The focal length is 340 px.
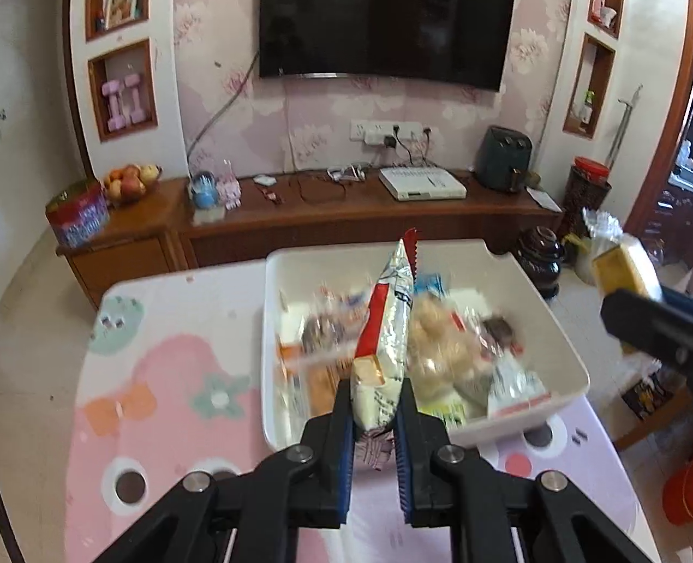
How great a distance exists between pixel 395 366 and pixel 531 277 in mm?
1410

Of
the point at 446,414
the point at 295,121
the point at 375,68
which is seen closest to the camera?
the point at 446,414

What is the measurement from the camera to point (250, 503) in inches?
2.29

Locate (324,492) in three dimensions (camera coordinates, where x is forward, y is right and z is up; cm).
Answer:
(6.7, -0.6, -4.9)

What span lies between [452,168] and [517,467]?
5.207 feet

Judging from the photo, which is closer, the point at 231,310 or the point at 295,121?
the point at 231,310

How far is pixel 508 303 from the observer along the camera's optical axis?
0.410m

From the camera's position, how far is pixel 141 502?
0.782ft

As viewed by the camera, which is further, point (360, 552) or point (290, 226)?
point (290, 226)

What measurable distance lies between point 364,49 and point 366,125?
365 mm

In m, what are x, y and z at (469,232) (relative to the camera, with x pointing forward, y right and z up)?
(1.399, 0.535, 0.223)

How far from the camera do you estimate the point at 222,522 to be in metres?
0.058

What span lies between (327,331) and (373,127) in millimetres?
1299

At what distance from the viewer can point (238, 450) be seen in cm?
29.7

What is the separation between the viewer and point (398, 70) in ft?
3.899

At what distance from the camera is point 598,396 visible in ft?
3.342

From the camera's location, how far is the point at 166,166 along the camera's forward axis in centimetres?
120.9
